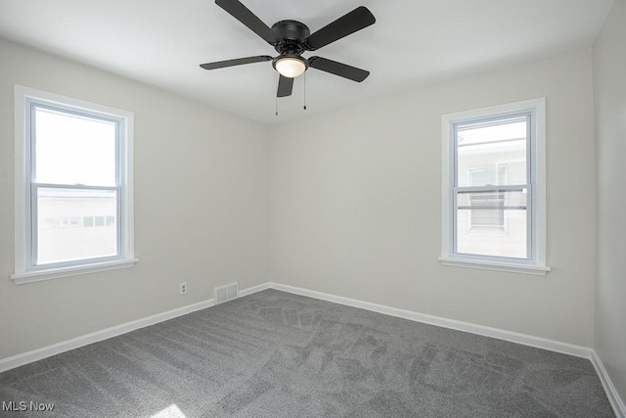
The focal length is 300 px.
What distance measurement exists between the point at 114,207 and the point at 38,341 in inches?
51.7

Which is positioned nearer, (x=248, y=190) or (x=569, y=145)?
(x=569, y=145)

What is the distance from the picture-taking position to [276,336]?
3004mm

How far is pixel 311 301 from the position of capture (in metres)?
4.07

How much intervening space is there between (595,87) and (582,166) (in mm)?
648

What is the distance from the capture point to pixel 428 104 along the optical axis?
3.32 m

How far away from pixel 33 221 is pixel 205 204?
167 cm

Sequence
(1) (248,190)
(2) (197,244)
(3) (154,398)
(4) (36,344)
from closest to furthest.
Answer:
1. (3) (154,398)
2. (4) (36,344)
3. (2) (197,244)
4. (1) (248,190)

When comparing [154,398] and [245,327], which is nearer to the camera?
[154,398]

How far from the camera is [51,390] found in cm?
213

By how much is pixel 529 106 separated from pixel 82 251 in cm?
449

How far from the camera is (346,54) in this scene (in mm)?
2621

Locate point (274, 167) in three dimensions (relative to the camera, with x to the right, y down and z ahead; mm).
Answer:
(-618, -657, 4746)

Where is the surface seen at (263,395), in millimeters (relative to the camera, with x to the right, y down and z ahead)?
(-346, 1310, 2082)

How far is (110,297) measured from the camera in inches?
118

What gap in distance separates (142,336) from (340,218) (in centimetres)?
261

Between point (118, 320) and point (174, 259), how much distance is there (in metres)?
0.81

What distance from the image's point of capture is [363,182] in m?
3.81

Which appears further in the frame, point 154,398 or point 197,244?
point 197,244

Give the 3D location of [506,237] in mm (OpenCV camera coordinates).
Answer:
(1943, 285, 2986)

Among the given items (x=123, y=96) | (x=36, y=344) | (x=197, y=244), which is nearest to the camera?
(x=36, y=344)

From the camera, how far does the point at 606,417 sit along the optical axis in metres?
1.86

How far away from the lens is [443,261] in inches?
127
